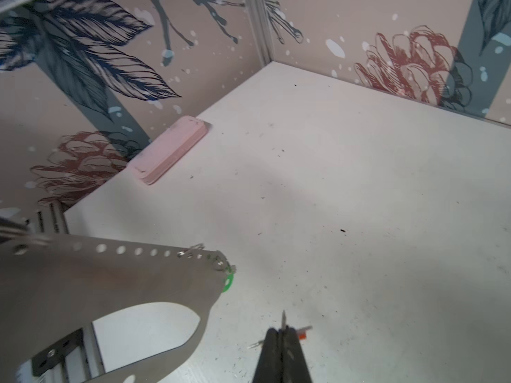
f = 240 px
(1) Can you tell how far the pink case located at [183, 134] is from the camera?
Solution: Around 58.6 centimeters.
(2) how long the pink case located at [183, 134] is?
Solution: Around 19.9 centimeters.
